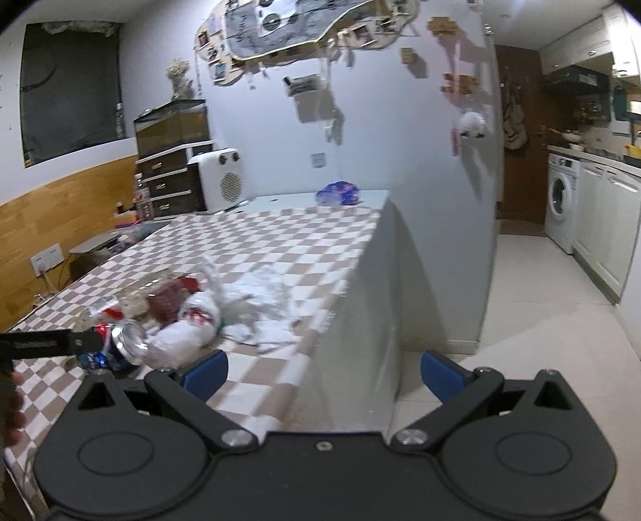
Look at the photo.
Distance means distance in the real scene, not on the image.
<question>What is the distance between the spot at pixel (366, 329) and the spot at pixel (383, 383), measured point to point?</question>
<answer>12.3 inches</answer>
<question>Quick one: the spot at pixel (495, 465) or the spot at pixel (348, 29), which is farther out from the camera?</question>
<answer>The spot at pixel (348, 29)</answer>
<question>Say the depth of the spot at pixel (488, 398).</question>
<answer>2.8 inches</answer>
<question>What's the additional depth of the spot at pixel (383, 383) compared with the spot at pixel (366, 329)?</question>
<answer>9.0 inches</answer>
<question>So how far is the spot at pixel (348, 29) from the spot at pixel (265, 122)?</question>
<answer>19.9 inches</answer>
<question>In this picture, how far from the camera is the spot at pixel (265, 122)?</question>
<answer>42.3 inches</answer>
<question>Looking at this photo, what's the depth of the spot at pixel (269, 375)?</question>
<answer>11.5 inches</answer>
